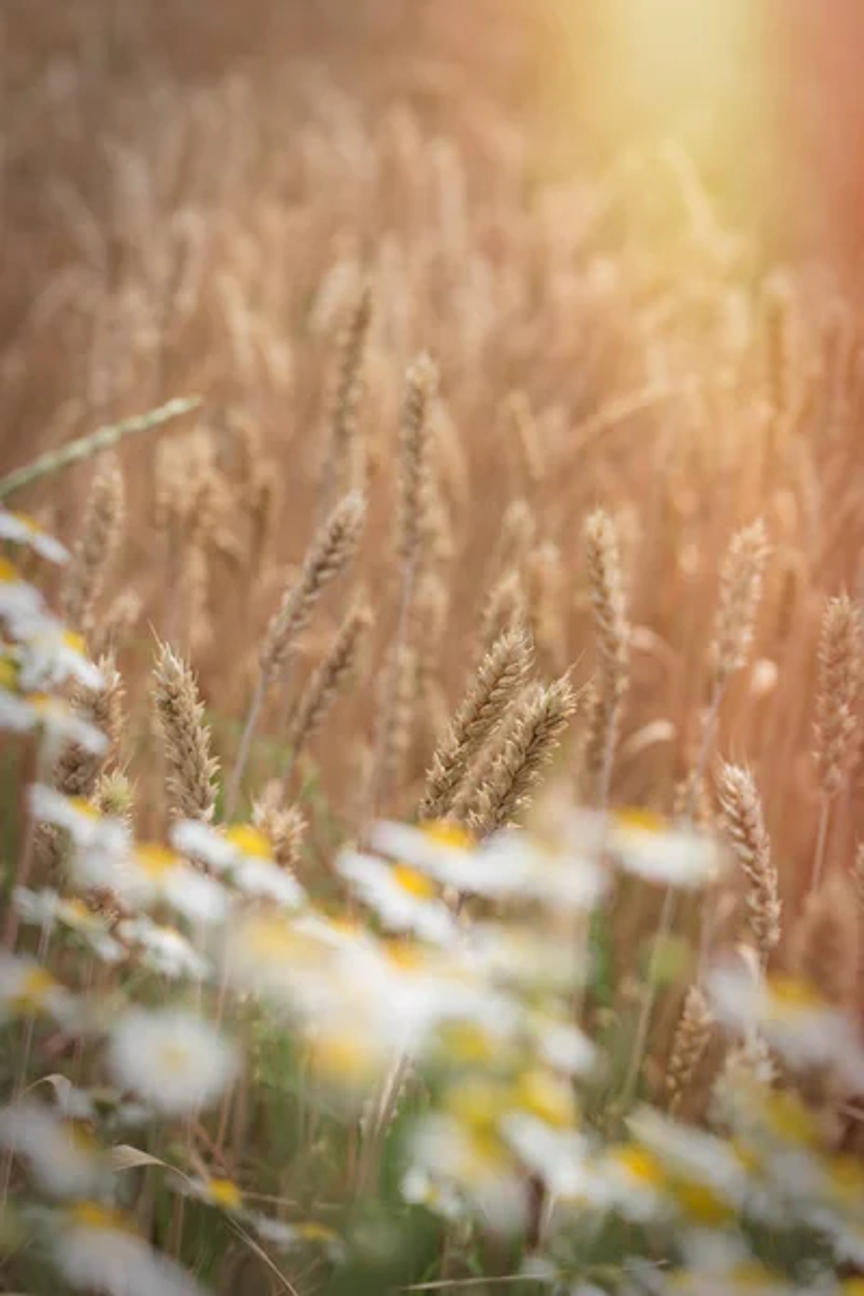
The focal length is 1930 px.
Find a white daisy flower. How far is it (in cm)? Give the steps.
Location: (651, 847)
Edges: (571, 821), (722, 869)
Span in pixels = sqrt((722 - 571)**2 + (869 - 821)**2) = 158 px
True span ~ 4.4 cm
Distance from the camera = focal length * true span / span in pixels = 1930 * 4.4 / 158 = 53.7 cm
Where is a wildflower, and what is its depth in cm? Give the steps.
Location: (240, 860)
Edges: (178, 824), (305, 897)
Span in pixels = sqrt((305 - 178)**2 + (897 - 824)**2) = 146 px
True span ~ 3.3 cm
Distance from the camera = focal length * true span / span in pixels = 1930 * 3.3 / 146 = 43.6 cm
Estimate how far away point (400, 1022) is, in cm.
39.0
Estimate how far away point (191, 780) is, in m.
0.434
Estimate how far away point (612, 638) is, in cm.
50.9
